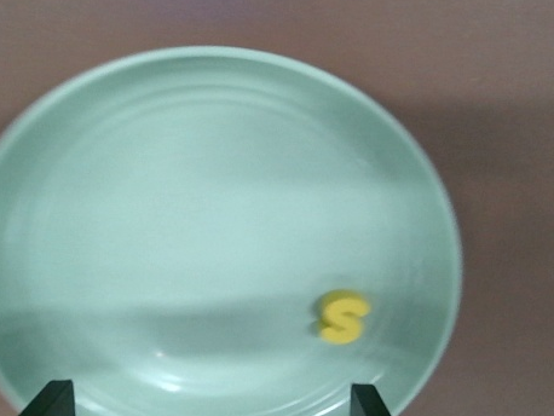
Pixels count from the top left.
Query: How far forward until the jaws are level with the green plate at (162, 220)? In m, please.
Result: roughly 0.040 m
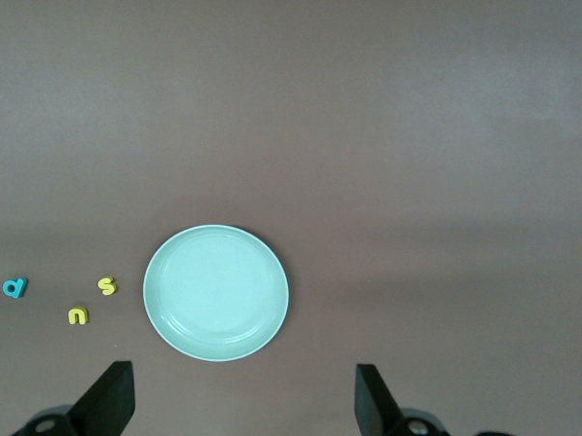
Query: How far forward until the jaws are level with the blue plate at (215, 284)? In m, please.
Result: roughly 0.365 m
